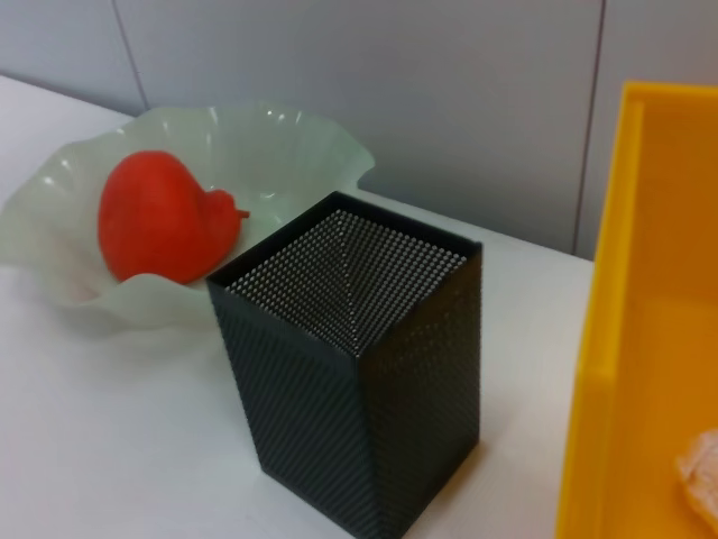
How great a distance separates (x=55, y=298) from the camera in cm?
33.4

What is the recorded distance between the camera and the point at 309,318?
0.954 feet

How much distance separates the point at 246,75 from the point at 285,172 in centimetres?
10.3

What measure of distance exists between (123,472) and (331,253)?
0.139 meters

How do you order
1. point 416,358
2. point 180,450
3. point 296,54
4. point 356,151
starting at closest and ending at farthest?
point 416,358
point 180,450
point 356,151
point 296,54

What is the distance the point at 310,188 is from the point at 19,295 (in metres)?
0.192

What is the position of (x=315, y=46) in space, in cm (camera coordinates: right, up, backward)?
(-3.4, 15.3, -46.5)

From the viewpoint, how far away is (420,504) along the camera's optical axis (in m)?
0.275

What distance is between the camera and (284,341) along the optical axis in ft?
0.731

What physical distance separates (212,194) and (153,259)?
67 millimetres

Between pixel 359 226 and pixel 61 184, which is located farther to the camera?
pixel 61 184

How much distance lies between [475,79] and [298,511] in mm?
268

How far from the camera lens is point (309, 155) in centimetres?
45.3

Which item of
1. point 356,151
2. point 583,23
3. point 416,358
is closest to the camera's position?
point 416,358

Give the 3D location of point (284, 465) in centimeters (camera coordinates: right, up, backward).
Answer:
(-3.4, -8.1, -28.3)

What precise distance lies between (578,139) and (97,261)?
30.1 centimetres

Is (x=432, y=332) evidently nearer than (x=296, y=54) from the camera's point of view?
Yes

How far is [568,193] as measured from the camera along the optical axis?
1.387 ft

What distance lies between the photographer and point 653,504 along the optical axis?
0.896 ft

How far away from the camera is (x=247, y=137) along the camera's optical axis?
1.565 ft

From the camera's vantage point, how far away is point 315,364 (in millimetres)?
218

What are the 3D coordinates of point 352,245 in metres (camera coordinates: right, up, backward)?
(-0.006, 0.011, -0.288)

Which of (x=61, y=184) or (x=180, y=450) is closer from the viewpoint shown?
(x=180, y=450)
